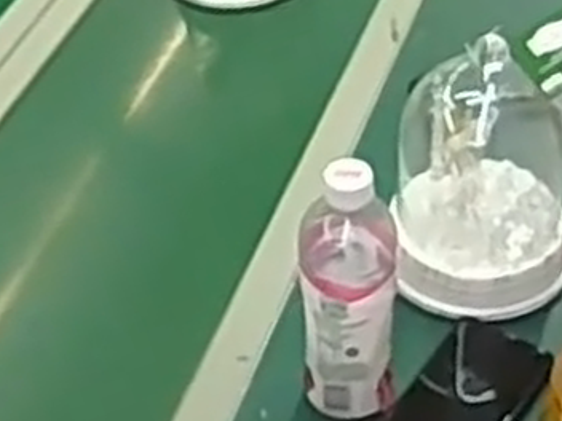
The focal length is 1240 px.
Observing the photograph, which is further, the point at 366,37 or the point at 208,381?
the point at 366,37

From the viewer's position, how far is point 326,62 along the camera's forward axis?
1.333 meters

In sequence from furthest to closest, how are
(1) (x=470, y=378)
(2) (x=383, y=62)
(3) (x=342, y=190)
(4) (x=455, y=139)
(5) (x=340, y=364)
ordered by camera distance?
(2) (x=383, y=62) > (1) (x=470, y=378) > (4) (x=455, y=139) > (5) (x=340, y=364) > (3) (x=342, y=190)

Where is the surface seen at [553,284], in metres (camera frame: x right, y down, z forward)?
(0.215, 0.059, 0.982)

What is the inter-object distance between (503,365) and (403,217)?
0.648ft

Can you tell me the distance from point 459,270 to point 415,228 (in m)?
0.050

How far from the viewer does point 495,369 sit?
3.613 feet

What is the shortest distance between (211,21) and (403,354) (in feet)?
1.760

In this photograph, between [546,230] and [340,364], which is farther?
[546,230]

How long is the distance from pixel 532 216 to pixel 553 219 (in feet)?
0.054

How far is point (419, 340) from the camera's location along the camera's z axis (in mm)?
979

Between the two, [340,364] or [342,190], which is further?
[340,364]

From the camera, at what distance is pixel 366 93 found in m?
1.177

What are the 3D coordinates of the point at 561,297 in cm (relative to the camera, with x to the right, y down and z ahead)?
(22.1, 6.9, 98.1)

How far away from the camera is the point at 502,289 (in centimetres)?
95.4

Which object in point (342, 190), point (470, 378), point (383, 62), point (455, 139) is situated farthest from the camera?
point (383, 62)

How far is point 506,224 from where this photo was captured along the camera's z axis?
38.64 inches

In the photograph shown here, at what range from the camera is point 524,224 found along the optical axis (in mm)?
997

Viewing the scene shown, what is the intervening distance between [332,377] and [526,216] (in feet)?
0.767

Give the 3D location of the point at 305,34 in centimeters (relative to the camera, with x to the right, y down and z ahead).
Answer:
(2.7, -19.1, 135.0)

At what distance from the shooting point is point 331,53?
1.332m

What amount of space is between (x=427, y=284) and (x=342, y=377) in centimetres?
13.3

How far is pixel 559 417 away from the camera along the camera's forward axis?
2.463 ft
